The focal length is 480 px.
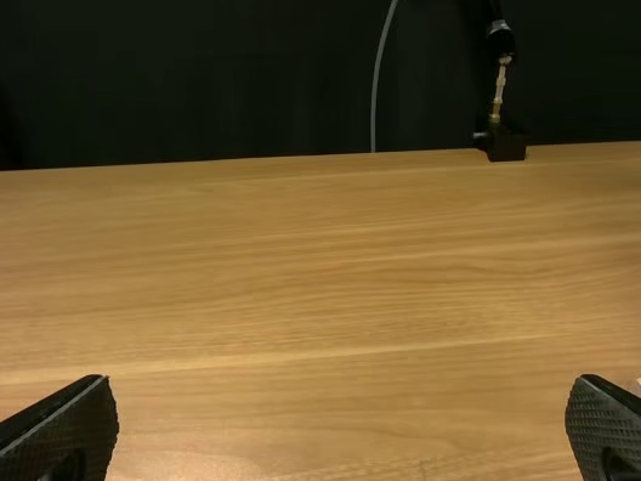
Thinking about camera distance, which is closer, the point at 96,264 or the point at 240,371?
the point at 240,371

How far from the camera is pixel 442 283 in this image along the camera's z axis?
37.4 centimetres

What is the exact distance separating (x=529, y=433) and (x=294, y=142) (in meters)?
0.523

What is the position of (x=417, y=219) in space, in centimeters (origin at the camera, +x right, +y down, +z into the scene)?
(9.4, -2.1, 46.3)

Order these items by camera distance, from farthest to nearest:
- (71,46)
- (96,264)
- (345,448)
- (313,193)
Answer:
(71,46), (313,193), (96,264), (345,448)

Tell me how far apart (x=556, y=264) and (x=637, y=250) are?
0.266ft

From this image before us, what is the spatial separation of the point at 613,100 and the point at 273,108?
502 mm

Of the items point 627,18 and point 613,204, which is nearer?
point 613,204

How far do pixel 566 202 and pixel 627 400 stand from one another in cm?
47.1

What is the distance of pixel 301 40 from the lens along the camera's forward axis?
623 millimetres

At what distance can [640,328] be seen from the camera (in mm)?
323

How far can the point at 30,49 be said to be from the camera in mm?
612

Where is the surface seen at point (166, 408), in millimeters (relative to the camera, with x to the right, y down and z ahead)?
(-90, 99, 280)

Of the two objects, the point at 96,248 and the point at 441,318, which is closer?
the point at 441,318

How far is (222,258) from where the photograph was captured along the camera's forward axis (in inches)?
16.32

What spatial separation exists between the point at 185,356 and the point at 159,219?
0.659ft

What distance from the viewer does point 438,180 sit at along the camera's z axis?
0.539 meters

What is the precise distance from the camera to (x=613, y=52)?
65.6 centimetres

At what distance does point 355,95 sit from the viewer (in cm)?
66.1

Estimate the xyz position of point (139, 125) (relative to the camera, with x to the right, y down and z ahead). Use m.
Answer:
(-0.253, -0.160, 0.667)

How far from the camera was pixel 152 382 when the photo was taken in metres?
0.298

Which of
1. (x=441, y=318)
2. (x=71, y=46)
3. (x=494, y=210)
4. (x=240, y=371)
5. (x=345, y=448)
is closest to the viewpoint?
(x=345, y=448)

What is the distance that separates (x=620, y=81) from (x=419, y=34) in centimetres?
31.4
